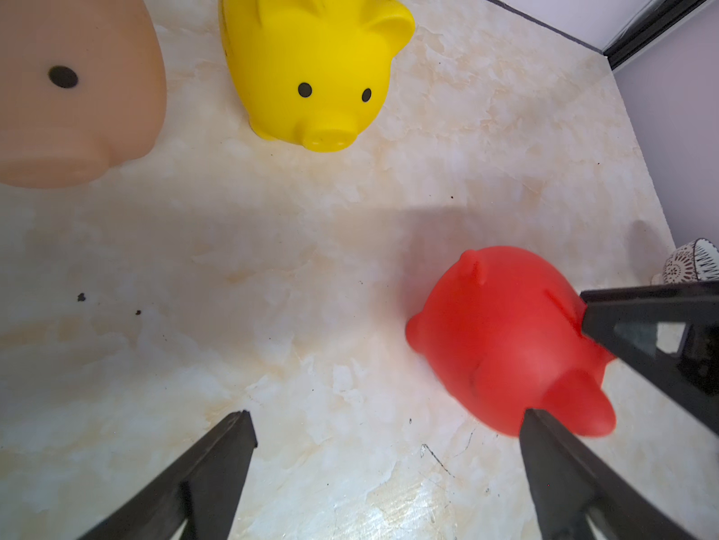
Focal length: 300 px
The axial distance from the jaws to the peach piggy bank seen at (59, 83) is 60 millimetres.
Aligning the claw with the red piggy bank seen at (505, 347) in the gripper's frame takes 63 millimetres right and 21 millimetres down.
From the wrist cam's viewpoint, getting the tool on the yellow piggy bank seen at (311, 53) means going up.
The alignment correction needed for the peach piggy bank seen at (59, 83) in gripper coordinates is 116 millimetres left and 92 millimetres up.
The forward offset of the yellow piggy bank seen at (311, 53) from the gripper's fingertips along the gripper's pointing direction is 116 millimetres.
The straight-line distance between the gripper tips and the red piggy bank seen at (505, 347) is 89 millimetres.
